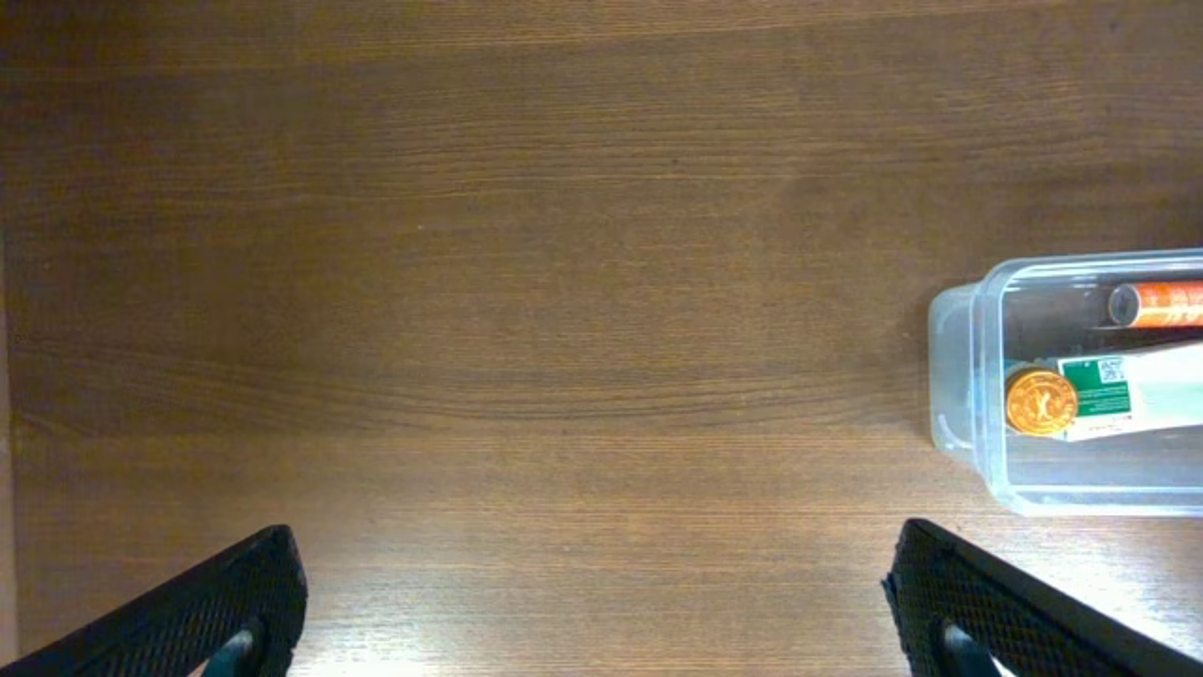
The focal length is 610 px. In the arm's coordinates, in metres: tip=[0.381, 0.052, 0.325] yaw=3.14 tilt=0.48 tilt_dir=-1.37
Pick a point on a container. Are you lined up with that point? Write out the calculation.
Container: pixel (1042, 326)
Spot straight below the gripper: (651, 396)
Gap right in the picture ≈ 0.260 m
Gap up in the picture ≈ 0.050 m
Picture right, in the arm's axes = (cos(yaw), sin(yaw)) = (cos(3.14), sin(3.14)) = (-1.000, 0.002)
Picture up, in the arm's axes = (-sin(yaw), cos(yaw)) = (-0.002, -1.000)
Move = gap right × picture right + gap up × picture up = 0.260 × (-1.000, 0.002) + 0.050 × (-0.002, -1.000) = (-0.260, -0.049) m
Goal = tip + move = (0.381, 0.052) + (-0.260, -0.049) = (0.121, 0.003) m
Length of the move = √((-0.260)² + (-0.049)²) = 0.265 m
Lined up (within 0.02 m)? 0.265 ≥ 0.02, so no
